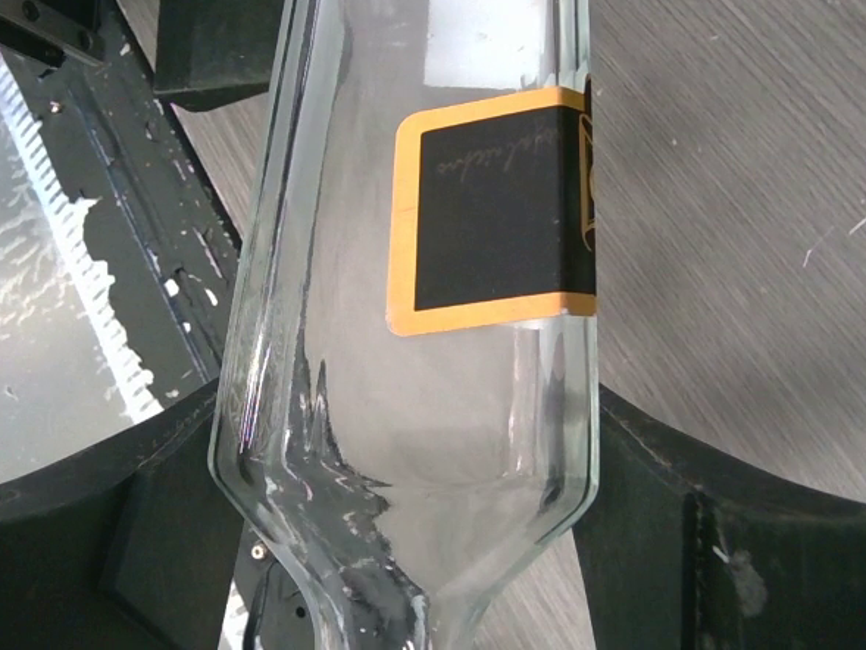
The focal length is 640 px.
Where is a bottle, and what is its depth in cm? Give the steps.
Pixel: (406, 465)
Edge pixels: (237, 297), (593, 297)
Apparent span = 593 − 237 = 356 px
Real span ≈ 5.9 cm
Distance = focal length × real span / apparent span = 640 × 5.9 / 356 = 10.6 cm
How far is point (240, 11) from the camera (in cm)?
21.1
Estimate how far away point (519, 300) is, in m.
0.10
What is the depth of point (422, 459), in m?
0.10
